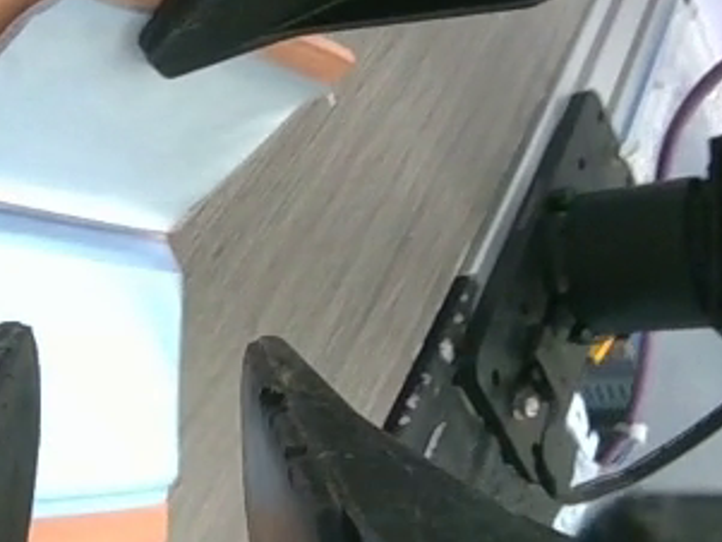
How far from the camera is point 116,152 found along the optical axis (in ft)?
0.750

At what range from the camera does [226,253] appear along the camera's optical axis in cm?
30.7

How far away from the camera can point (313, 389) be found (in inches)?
4.58

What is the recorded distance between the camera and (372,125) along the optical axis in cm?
38.1

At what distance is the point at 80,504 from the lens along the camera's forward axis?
237 millimetres

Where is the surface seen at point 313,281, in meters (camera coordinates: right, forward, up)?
(-0.017, 0.341, -0.003)

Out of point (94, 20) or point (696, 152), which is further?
point (696, 152)

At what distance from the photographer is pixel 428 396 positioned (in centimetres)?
39.1

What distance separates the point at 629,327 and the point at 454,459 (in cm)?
10.7

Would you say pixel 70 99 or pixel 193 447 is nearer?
pixel 70 99

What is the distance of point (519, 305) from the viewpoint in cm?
43.7

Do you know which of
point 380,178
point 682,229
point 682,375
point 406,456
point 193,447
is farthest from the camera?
point 682,375

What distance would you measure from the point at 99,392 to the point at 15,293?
3.4cm

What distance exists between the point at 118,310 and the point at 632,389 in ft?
1.132

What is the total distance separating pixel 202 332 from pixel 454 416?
140mm

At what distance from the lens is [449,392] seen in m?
0.402

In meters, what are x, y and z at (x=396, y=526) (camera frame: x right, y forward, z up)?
(0.002, 0.079, -0.019)

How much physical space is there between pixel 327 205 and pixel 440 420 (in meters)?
0.097

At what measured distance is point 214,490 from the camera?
0.291m

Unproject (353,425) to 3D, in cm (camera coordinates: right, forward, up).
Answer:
(-0.1, 10.6, -1.5)

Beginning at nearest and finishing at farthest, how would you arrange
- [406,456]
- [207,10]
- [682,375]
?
[406,456], [207,10], [682,375]

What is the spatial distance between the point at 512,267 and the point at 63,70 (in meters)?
0.270
